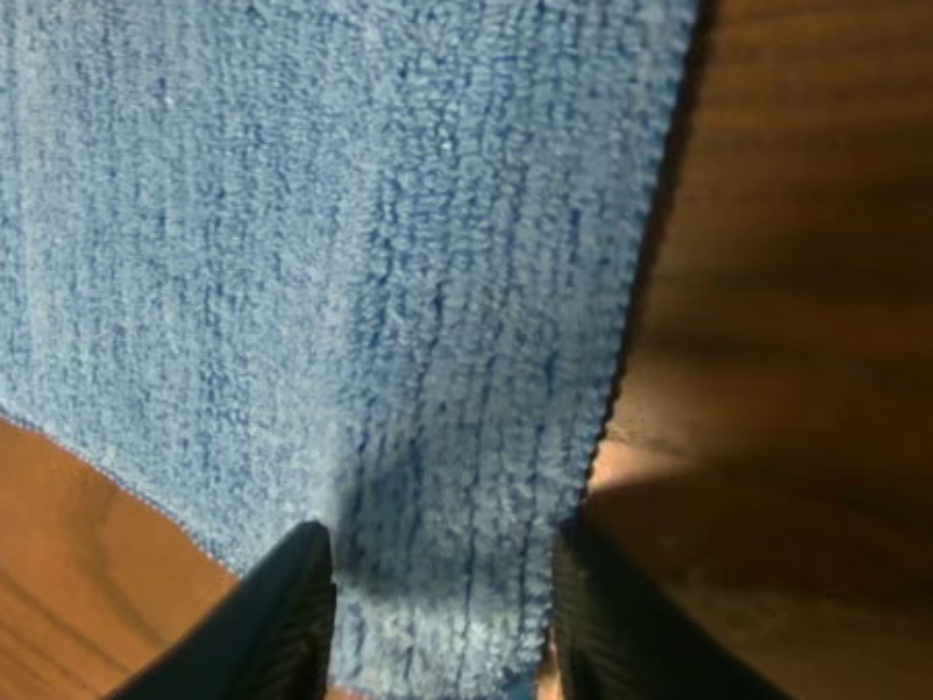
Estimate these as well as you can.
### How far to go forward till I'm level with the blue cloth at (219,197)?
4.3 cm.

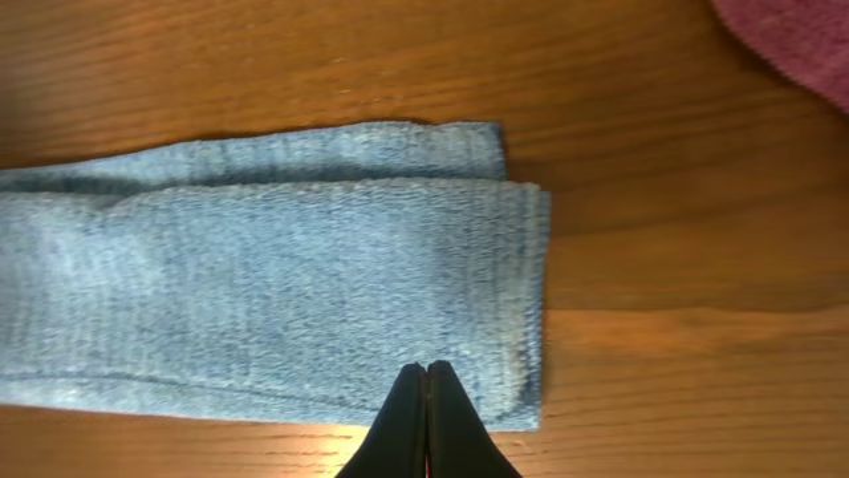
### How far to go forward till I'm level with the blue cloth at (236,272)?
8.5 cm.

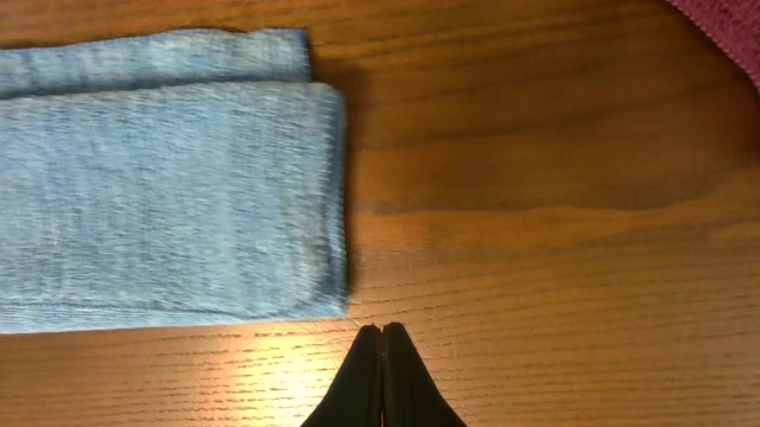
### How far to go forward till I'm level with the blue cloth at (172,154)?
7.6 cm.

